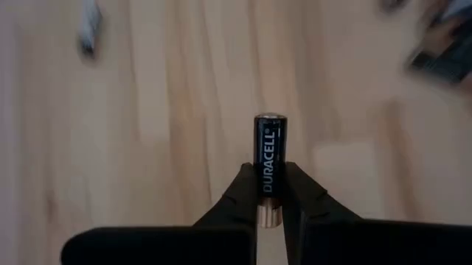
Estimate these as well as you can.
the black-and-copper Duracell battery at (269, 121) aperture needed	1.1 centimeters
